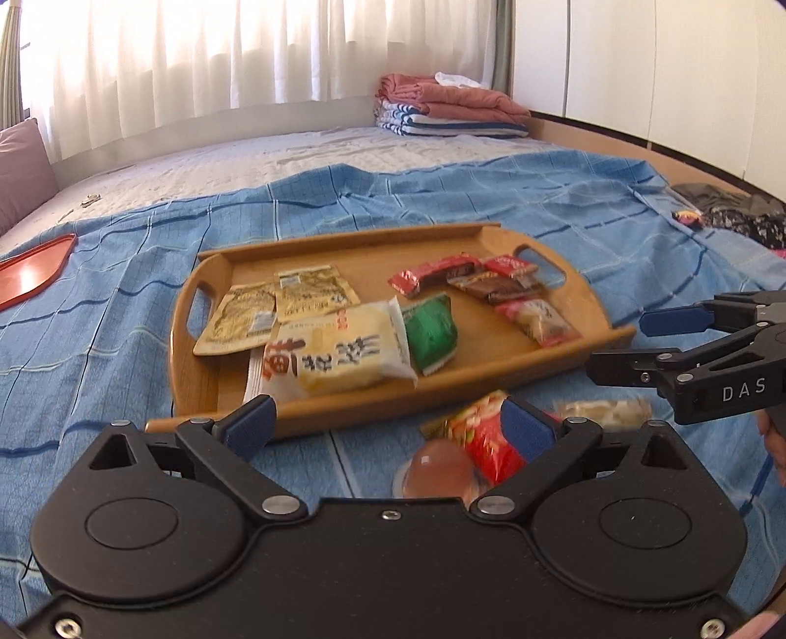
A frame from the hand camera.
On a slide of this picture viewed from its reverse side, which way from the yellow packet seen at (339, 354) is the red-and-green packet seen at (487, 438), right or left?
left
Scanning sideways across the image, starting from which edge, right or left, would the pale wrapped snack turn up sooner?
right
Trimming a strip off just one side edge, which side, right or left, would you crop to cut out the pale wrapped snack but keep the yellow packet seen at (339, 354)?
right
